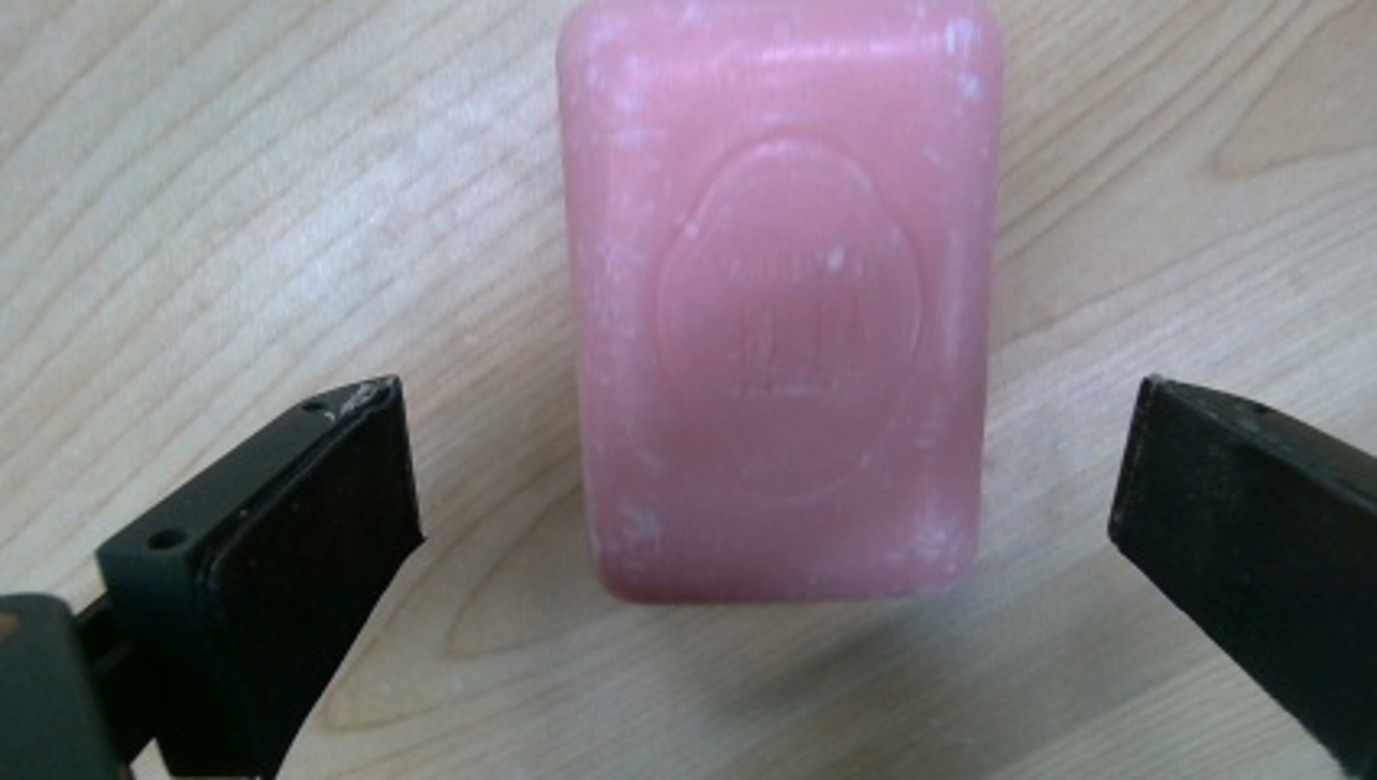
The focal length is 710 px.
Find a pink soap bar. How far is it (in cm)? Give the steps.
Pixel: (781, 300)
Edge pixels: (576, 302), (988, 302)
Apparent size = 988 - 576 = 412 px
True size ≈ 4.9 cm
Distance = focal length × true size / apparent size = 710 × 4.9 / 412 = 8.4 cm
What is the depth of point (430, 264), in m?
0.112
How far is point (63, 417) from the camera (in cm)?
11.8
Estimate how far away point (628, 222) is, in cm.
8.1
